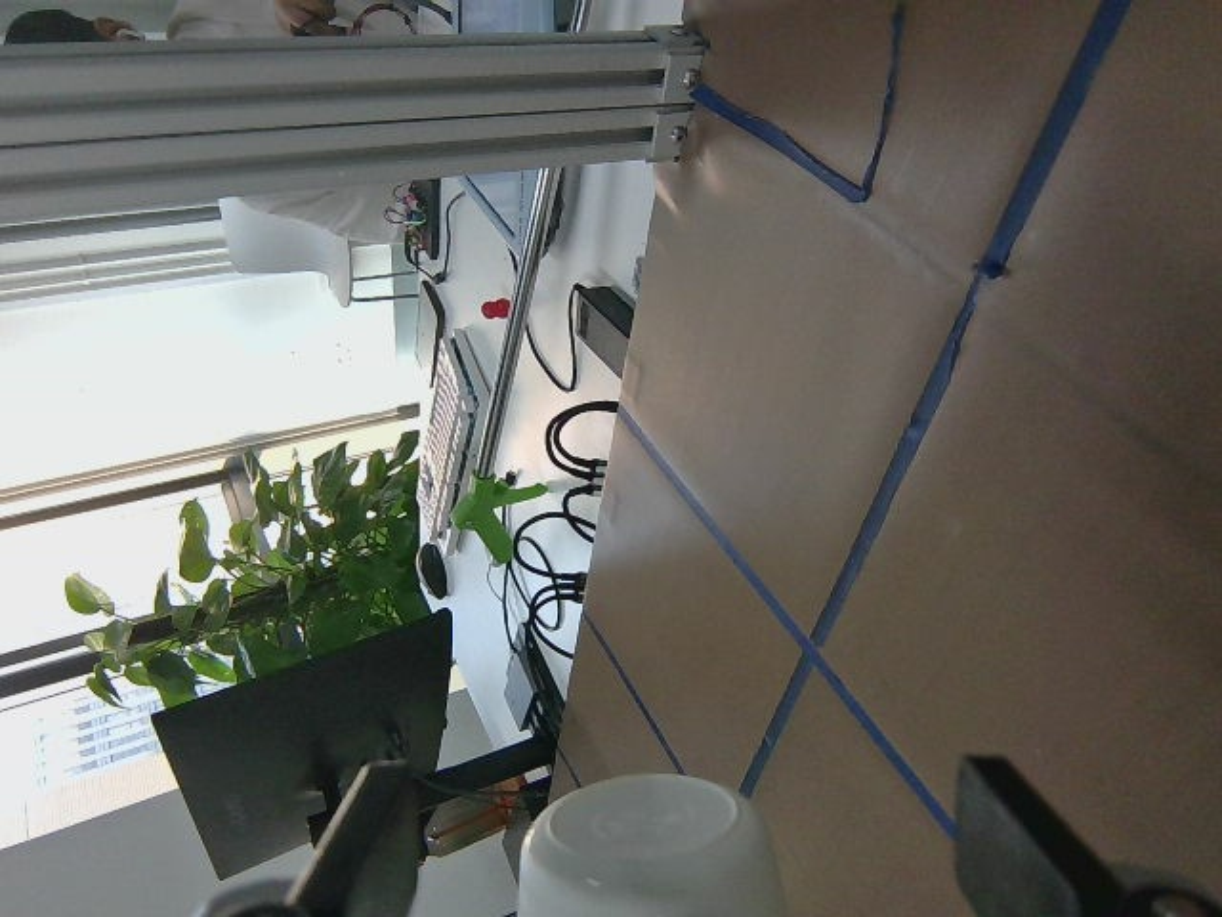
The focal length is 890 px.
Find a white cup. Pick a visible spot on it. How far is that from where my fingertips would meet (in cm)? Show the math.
Where the fingertips would meet: at (680, 778), depth ≈ 16.0 cm
White cup: at (650, 849), depth ≈ 19.3 cm
Ahead = object depth - fingertip depth = 19.3 - 16.0 = 3.3 cm
Right of the fingertips ≈ -0.4 cm
Down from the fingertips ≈ 2.7 cm
Straight-line distance = √(ahead² + right² + down²) = √(3.3² + (-0.4)² + 2.7²) = 4.3 cm
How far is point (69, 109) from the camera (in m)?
0.348
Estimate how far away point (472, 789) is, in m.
1.145
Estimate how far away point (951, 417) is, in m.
0.387
